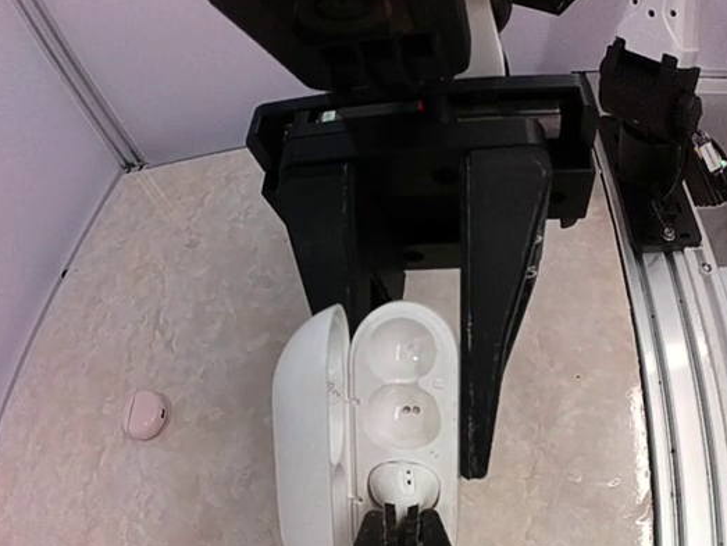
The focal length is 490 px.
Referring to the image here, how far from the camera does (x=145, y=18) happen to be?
595 mm

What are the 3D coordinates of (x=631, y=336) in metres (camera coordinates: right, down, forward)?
(0.213, 0.050, 0.349)

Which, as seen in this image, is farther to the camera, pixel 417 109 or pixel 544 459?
pixel 544 459

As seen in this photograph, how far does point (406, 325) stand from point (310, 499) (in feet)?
0.137

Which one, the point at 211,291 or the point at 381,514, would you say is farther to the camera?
the point at 211,291

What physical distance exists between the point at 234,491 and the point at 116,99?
662 mm

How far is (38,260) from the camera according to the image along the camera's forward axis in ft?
2.040

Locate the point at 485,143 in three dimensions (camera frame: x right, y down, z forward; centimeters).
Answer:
(2.9, -3.1, 11.2)

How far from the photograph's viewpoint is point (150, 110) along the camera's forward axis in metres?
0.732

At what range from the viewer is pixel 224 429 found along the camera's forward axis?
403 mm

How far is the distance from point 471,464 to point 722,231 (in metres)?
0.419

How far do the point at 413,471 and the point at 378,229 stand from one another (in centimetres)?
6.6

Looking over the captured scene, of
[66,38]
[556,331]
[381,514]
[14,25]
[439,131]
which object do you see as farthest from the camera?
[66,38]

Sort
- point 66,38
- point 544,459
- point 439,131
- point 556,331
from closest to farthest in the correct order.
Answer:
point 439,131
point 544,459
point 556,331
point 66,38

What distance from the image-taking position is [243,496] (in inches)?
14.17

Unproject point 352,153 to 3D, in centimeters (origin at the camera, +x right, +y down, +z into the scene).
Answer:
(-0.3, -3.0, 12.3)

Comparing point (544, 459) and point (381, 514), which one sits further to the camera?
point (544, 459)

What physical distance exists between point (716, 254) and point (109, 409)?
61.3cm

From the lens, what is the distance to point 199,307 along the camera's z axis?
502 millimetres

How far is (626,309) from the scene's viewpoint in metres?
0.364

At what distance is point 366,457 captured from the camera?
4.00 inches

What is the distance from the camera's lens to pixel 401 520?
95 mm

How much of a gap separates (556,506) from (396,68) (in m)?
0.309
